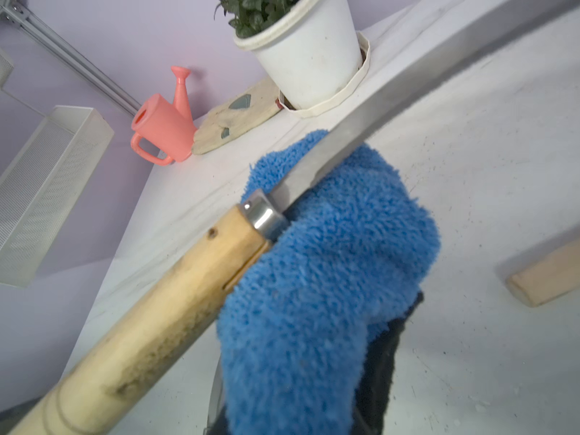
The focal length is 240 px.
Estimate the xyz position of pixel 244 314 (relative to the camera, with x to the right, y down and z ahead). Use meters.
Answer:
(-0.011, 0.021, 0.057)

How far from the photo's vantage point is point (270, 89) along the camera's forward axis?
1.607 ft

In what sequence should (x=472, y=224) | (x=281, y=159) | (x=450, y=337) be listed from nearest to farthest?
(x=281, y=159) < (x=450, y=337) < (x=472, y=224)

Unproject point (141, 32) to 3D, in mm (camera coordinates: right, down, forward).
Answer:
(-323, -375, 516)

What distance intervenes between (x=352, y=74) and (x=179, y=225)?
39.4cm

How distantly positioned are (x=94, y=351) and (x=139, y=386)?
0.017 metres

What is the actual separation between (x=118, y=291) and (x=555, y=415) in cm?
61.9

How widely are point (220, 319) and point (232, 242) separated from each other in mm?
19

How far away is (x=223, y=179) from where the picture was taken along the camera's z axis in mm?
464

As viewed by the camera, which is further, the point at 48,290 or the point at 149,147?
the point at 149,147

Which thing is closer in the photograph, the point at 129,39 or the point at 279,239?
the point at 279,239

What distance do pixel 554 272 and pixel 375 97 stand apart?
0.646 feet

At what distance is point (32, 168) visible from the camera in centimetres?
47.9

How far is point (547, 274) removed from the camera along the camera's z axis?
167 millimetres

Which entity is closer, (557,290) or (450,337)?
(557,290)

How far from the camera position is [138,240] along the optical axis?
544mm

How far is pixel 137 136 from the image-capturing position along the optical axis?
0.535m

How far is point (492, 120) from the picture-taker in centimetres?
24.9

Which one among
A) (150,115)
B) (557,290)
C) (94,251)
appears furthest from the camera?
(94,251)

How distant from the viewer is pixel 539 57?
9.87 inches

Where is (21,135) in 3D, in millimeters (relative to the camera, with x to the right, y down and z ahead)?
(-557, -159, 489)

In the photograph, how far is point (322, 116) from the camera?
0.391 metres
